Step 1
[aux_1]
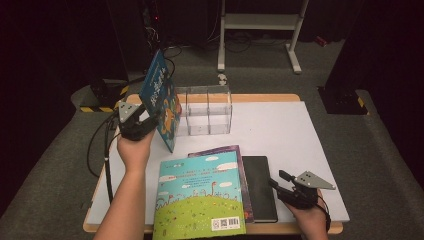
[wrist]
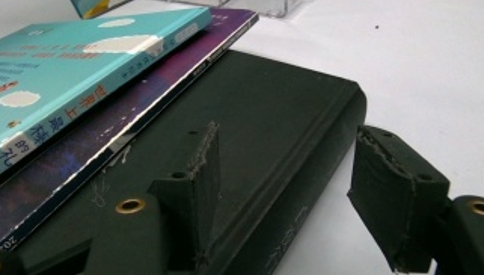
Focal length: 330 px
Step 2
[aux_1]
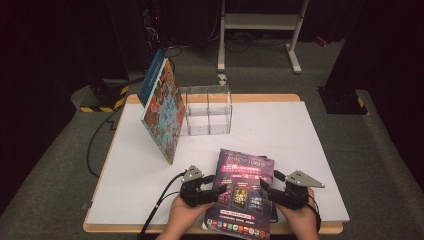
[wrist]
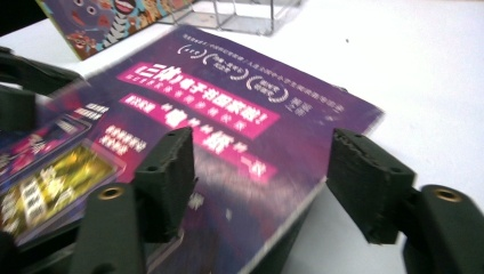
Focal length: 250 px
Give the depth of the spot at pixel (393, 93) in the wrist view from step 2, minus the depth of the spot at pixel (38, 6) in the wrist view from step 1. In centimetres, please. -22.6 cm
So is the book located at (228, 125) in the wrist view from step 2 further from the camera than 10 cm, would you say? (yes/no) yes
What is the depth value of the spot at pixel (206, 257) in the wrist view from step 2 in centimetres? 9.9 cm
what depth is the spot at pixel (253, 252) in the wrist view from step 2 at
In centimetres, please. 9.9 cm
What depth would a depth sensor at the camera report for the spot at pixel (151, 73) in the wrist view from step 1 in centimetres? 19.1 cm
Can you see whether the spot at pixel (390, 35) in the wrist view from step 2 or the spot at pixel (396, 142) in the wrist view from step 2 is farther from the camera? the spot at pixel (390, 35) in the wrist view from step 2
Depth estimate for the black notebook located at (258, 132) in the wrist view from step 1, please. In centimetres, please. 15.7 cm
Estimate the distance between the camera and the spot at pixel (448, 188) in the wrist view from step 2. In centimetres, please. 6.3 cm
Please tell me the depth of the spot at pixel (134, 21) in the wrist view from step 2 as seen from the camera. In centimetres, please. 36.0 cm
